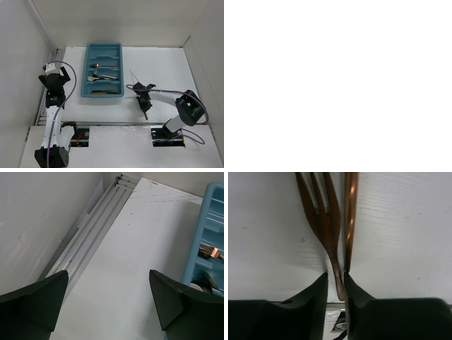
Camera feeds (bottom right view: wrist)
What depth does the camera see the copper rod-like utensil located at (350, 214) at? Use cm. No need to be exact. Write numbers in words. Nine centimetres.
Find the depth of the copper fork located at (322, 214). Use cm. No need to be exact. Write numbers in words. Nine centimetres.
What's the z-distance of the spot at (336, 243) from the camera? Use cm. No need to be exact. Write numbers in words. Eleven centimetres.
